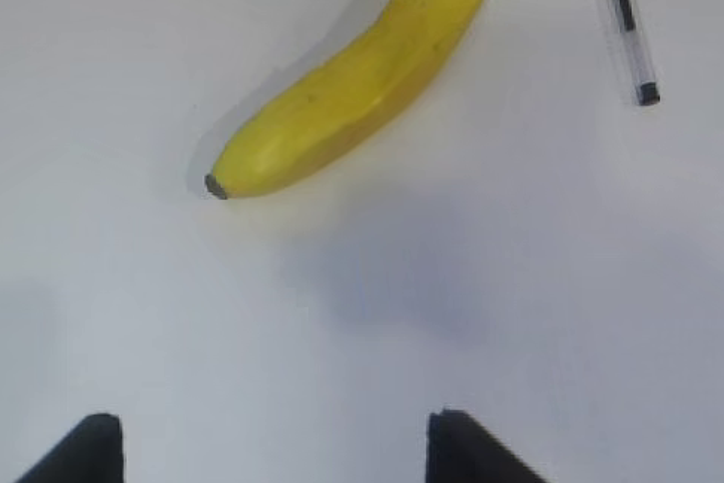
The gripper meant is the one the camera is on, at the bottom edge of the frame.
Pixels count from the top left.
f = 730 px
### Closer to the jaws, the pen or is it the banana?
The banana

